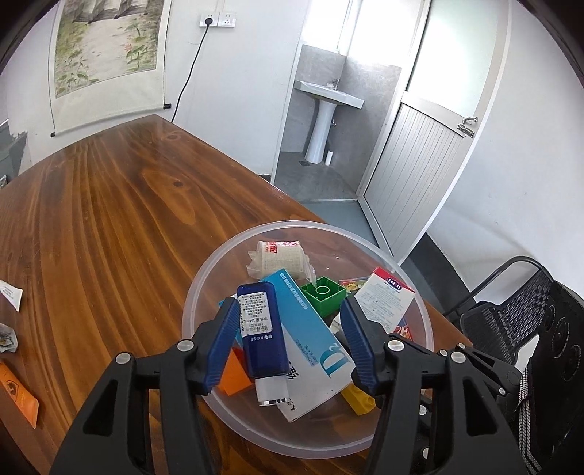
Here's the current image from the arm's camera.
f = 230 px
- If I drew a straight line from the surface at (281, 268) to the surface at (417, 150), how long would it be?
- About 1271 millimeters.
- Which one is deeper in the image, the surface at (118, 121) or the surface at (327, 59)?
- The surface at (327, 59).
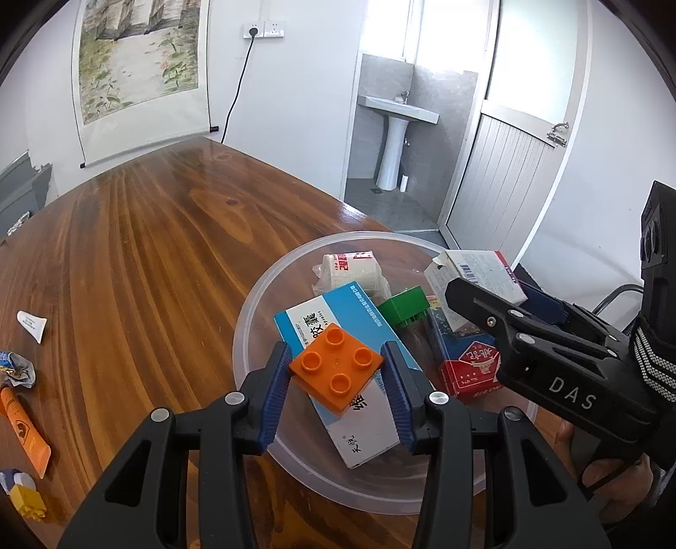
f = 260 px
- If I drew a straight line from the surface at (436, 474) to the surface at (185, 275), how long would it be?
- About 251 millimeters.
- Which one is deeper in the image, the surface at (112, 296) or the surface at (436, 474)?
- The surface at (112, 296).
